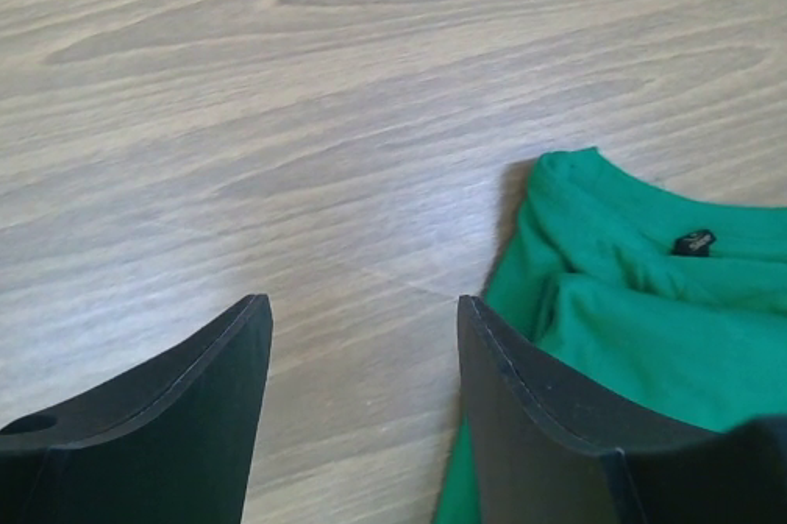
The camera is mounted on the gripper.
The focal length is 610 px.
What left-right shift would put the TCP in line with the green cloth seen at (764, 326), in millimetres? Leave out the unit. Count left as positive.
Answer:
-169
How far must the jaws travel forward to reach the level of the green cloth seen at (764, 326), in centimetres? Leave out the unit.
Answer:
5.5
